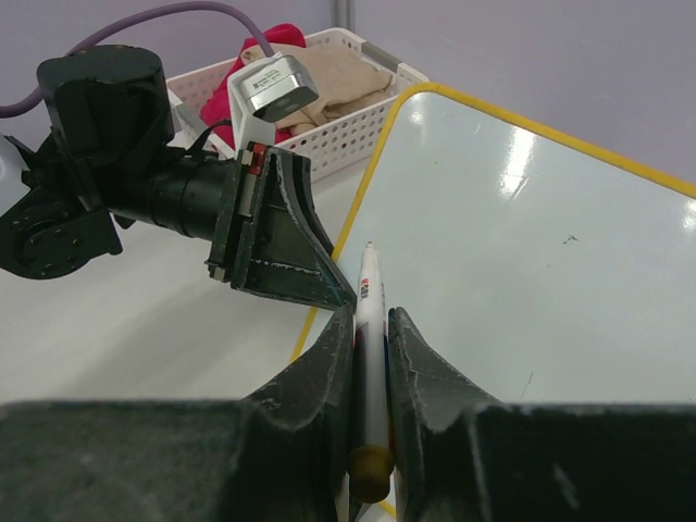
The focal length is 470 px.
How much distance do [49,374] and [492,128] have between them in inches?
16.95

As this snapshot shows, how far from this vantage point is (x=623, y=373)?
24.7cm

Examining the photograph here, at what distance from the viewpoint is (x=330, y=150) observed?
1.922 feet

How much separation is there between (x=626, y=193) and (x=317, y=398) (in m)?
0.23

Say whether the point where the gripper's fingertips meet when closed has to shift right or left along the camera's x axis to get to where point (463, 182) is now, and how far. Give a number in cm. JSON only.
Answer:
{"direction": "right", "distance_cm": 6.4}

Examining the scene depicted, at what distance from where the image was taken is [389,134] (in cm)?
30.8

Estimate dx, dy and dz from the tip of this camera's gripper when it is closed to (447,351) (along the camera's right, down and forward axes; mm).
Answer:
(57, 41, 151)

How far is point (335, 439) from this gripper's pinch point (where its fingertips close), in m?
0.08

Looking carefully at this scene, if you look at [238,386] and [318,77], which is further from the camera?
[318,77]

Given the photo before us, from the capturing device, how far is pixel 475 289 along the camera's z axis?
287 mm

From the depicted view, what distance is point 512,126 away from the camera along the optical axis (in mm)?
267

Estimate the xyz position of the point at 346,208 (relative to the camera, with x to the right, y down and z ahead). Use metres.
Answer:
(-0.001, -0.065, 0.579)

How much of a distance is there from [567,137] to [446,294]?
0.12 meters

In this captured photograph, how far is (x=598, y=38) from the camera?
536mm

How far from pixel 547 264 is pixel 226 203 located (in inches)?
7.99

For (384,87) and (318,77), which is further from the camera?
(384,87)

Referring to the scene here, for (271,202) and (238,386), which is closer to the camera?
(271,202)

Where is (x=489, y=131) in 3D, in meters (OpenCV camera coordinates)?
(0.085, -0.077, 0.274)

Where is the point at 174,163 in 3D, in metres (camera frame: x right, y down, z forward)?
(-0.119, -0.067, 0.332)

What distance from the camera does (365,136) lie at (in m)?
0.61

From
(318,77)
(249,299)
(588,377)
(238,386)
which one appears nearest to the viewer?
(588,377)

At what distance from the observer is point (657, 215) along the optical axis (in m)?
0.23

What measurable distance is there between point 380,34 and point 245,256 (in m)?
0.62

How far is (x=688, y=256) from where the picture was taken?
226 millimetres

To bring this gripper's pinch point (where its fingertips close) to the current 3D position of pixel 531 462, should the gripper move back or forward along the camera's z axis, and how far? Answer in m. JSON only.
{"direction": "back", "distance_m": 0.118}

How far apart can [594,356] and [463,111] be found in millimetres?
161

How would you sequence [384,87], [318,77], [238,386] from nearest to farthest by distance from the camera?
[238,386] → [318,77] → [384,87]
